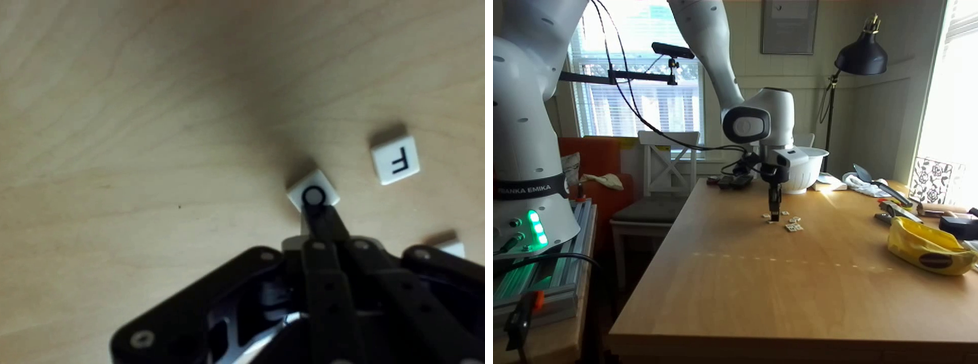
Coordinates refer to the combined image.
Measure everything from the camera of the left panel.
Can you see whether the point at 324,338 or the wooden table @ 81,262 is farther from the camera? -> the wooden table @ 81,262
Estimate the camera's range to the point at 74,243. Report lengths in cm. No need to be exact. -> approx. 17 cm
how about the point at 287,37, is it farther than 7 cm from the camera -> yes
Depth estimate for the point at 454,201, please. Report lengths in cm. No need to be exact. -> approx. 18 cm
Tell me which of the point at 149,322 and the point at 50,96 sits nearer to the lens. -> the point at 149,322
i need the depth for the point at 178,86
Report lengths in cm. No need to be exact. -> approx. 15 cm
